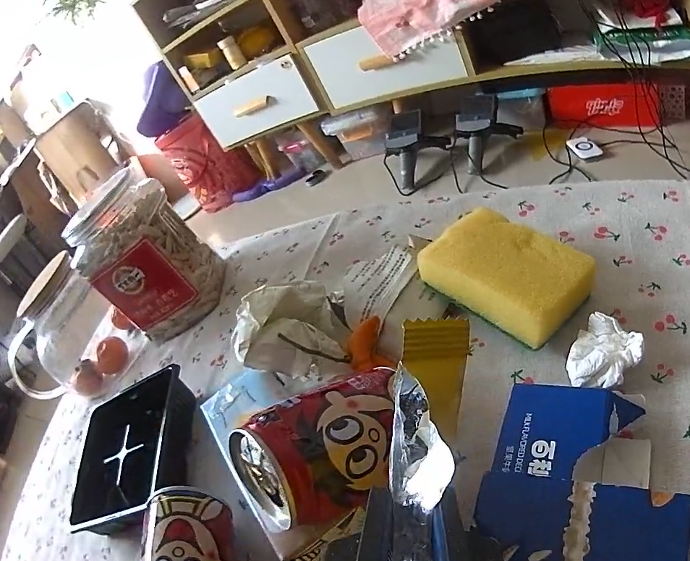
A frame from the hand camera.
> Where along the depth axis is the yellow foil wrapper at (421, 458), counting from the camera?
10.1 cm
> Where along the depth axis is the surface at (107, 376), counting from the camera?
41.1 cm
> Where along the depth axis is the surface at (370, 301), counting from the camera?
27.1 cm
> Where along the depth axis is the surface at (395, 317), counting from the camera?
25.9 cm
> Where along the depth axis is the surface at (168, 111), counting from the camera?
128.8 cm
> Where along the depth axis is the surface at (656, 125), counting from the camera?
85.0 cm
